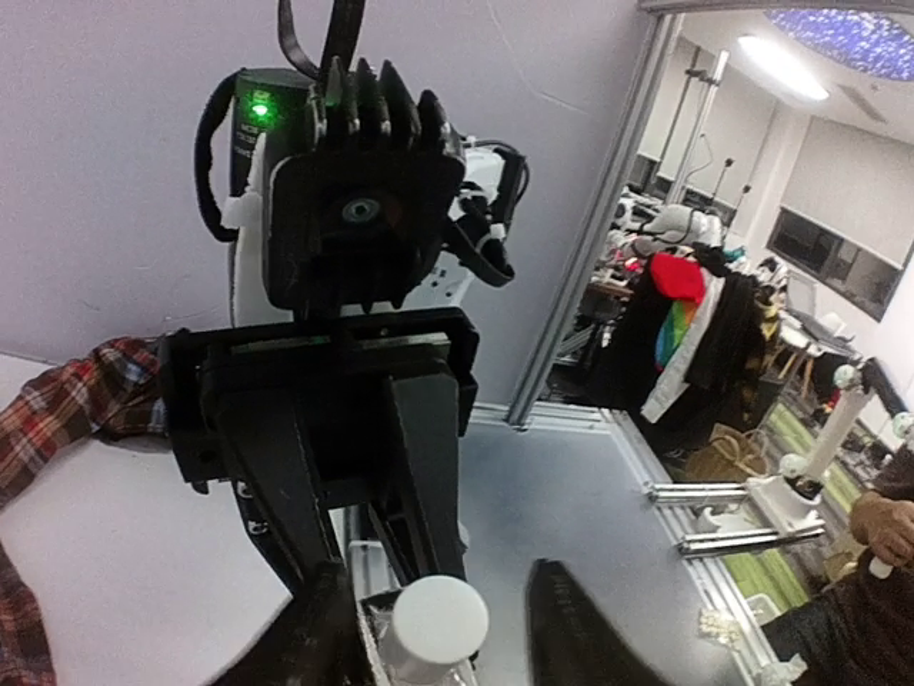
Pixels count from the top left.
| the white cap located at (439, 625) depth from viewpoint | 6.6 cm |
